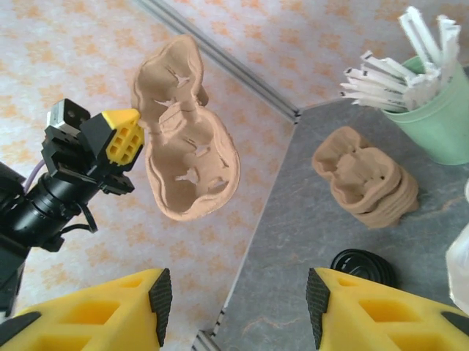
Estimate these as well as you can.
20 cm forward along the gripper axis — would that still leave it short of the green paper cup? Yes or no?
Yes
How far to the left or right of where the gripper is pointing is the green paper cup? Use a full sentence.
The horizontal offset in the image from the tool tip to the green paper cup is 28.0 cm to the right.
